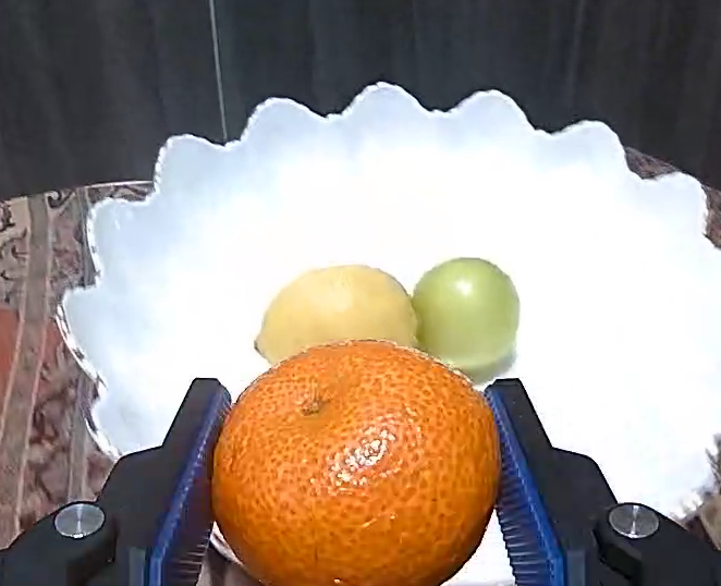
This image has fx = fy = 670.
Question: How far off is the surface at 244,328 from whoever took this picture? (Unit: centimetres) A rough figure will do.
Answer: ~31 centimetres

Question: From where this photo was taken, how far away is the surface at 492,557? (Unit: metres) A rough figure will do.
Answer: ~0.19 metres

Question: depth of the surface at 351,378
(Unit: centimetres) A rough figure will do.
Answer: ~10 centimetres

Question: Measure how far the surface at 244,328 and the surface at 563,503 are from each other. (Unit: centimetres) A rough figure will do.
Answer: ~24 centimetres

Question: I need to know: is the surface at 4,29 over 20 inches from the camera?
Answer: Yes

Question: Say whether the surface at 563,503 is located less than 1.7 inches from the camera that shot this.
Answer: No

